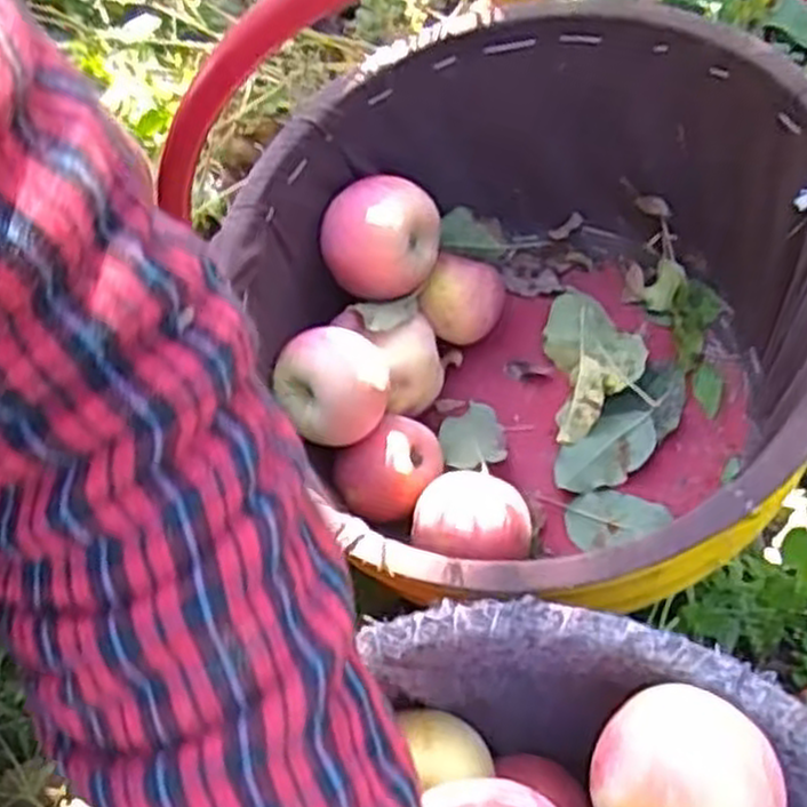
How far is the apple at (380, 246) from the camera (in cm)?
63.2
